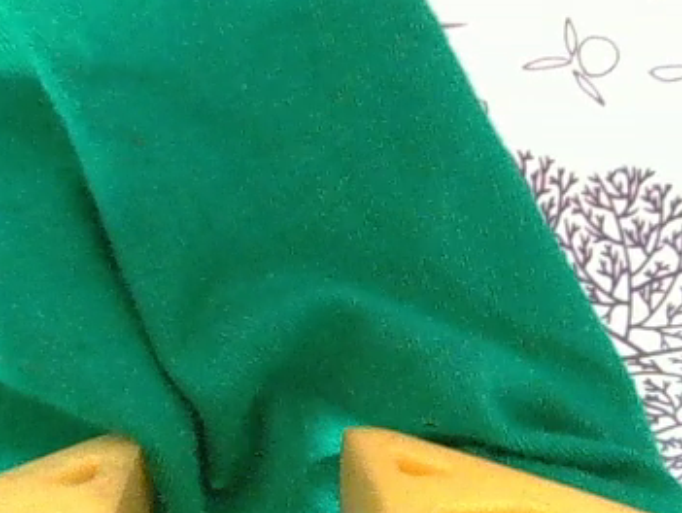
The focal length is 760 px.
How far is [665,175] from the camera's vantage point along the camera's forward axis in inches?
4.49

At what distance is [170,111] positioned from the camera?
10.0 cm

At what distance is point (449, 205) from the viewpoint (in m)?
0.104

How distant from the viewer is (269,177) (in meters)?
0.102

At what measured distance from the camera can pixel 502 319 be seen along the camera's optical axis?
10.5 centimetres

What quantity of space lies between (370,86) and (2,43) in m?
0.051

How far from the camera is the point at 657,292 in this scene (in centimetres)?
11.7

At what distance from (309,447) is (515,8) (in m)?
0.066

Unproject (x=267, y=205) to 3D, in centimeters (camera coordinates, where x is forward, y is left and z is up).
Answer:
(10.2, 1.0, 0.7)

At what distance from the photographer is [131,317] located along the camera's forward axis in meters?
0.100

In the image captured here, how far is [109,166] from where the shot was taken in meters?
0.098

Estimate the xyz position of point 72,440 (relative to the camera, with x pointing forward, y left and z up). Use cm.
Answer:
(9.8, 3.5, -2.4)

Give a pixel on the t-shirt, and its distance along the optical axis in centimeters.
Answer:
[241,488], 10.0 centimeters

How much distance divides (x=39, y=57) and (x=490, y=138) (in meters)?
0.062

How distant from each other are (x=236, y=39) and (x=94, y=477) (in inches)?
2.28
